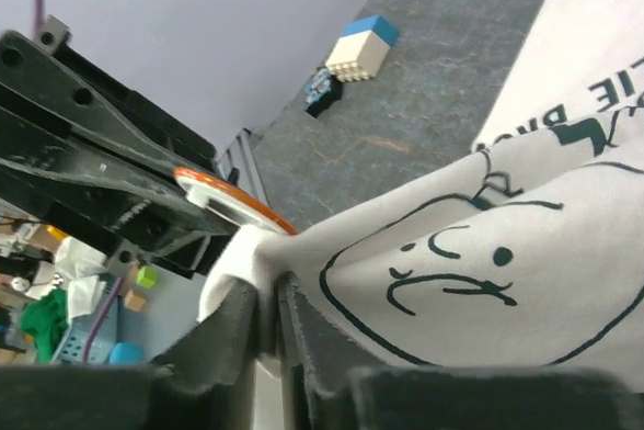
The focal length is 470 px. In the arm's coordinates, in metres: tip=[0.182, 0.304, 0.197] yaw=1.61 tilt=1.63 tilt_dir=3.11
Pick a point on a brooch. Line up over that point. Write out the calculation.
Brooch: pixel (233, 197)
Where the gripper would land: (557, 428)
Offset right in the picture ≈ 0.006 m, ignoring height (the point only appears left of the landing spot because of the viewpoint)
Offset up in the picture ≈ 0.020 m
Picture right, in the arm's axes = (cos(yaw), sin(yaw)) = (cos(1.61), sin(1.61)) = (-0.039, 0.999)
Picture up, in the arm's axes = (-sin(yaw), cos(yaw)) = (-0.999, -0.039)
Move = offset right · picture right + offset up · picture up = 0.006 · (-0.039, 0.999) + 0.020 · (-0.999, -0.039) = (-0.020, 0.005) m
Goal = tip + move = (0.182, 0.304) + (-0.020, 0.005) = (0.162, 0.309) m
Distance to move = √((-0.020)² + 0.005²) = 0.021 m
Already lined up (within 0.02 m)? 0.021 ≥ 0.02, so no
